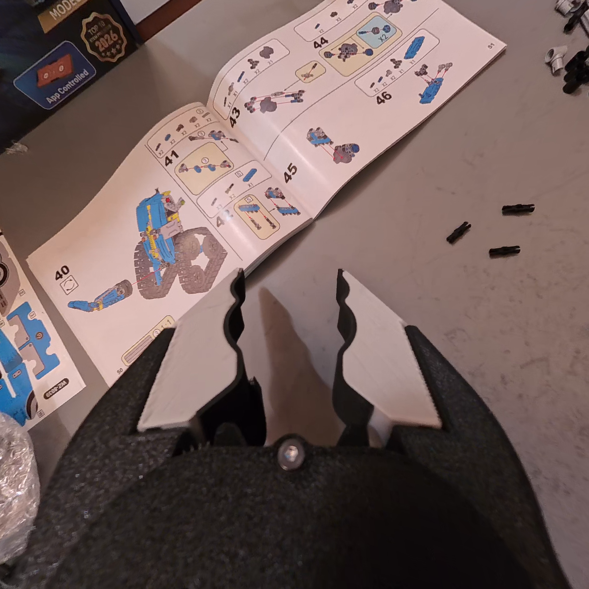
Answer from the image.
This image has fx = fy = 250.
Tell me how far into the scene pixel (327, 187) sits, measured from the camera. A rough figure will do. ~16 cm
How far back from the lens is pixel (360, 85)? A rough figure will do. ~18 cm
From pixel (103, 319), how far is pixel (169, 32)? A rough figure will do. ~24 cm
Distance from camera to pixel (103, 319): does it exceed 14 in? Nope
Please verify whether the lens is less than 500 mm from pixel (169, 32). Yep
